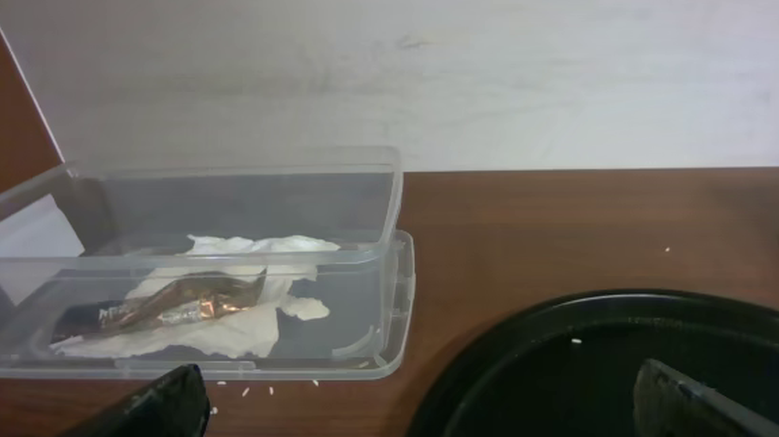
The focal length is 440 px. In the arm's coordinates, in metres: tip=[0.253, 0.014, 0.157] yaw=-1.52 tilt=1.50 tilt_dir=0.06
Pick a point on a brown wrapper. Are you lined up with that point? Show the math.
Brown wrapper: pixel (179, 309)
Where the gripper would land if lowered vertically: below the image
Gap right in the image ≈ -0.191 m
Gap up in the image ≈ 0.192 m
Image right, in the arm's axes = (cos(yaw), sin(yaw)) = (cos(-1.52), sin(-1.52)) = (0.051, -0.999)
Image up, in the arm's axes = (-sin(yaw), cos(yaw)) = (0.999, 0.051)
Move = gap right · image right + gap up · image up = -0.191 · (0.051, -0.999) + 0.192 · (0.999, 0.051) = (0.182, 0.201) m
Goal = tip + move = (0.253, 0.014) + (0.182, 0.201) = (0.435, 0.215) m
Distance to move = √(0.182² + 0.201²) = 0.271 m
Lined up (within 0.02 m)? 0.271 ≥ 0.02, so no
